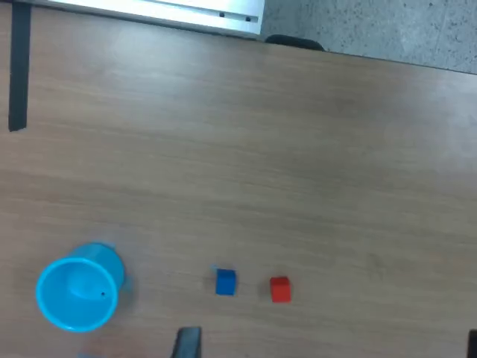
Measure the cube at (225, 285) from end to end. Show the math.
Actual size ~ 3.3 cm
Edges: (225, 294), (227, 270)
Size in pixels = sqrt((227 - 225)**2 + (294 - 270)**2) = 24 px
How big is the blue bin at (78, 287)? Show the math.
Actual size ~ 9.8 cm
Edges: (64, 257), (103, 324)
Size in pixels = sqrt((103 - 64)**2 + (324 - 257)**2) = 78 px
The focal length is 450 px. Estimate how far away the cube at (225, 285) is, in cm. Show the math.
Depth = focal length * actual size / size in pixels = 450 * 3.3 / 24 = 61.9 cm
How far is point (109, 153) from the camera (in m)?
0.601
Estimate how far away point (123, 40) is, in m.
0.571
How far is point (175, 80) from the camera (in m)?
0.582
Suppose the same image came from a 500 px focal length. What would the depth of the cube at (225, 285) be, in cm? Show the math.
Depth = focal length * actual size / size in pixels = 500 * 3.3 / 24 = 68.8 cm
